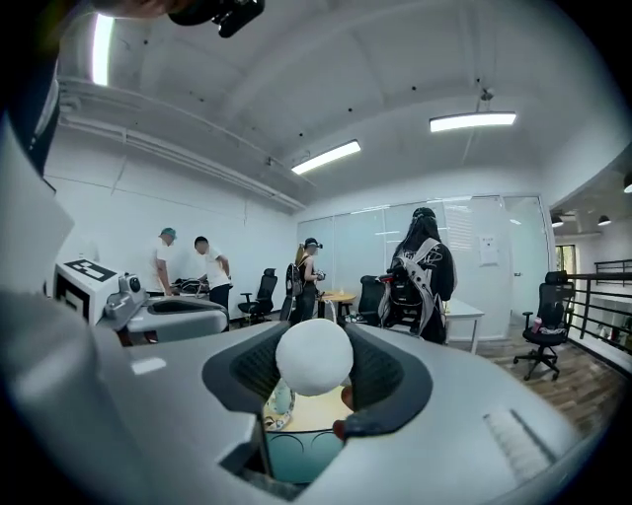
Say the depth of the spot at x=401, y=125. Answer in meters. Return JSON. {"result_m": 1.81}
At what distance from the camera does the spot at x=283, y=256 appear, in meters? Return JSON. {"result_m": 3.52}
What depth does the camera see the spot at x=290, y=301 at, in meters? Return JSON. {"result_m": 1.80}
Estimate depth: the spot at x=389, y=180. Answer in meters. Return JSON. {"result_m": 2.47}
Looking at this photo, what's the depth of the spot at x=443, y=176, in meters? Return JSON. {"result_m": 1.90}
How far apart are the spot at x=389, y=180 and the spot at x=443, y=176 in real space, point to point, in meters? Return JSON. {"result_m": 0.97}
